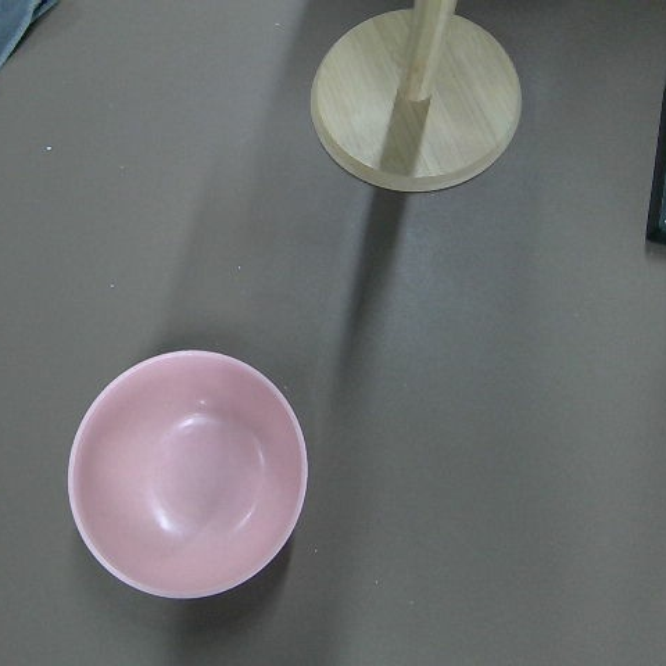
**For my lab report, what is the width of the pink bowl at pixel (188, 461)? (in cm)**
around 13 cm

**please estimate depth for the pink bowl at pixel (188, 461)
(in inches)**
around 16 in

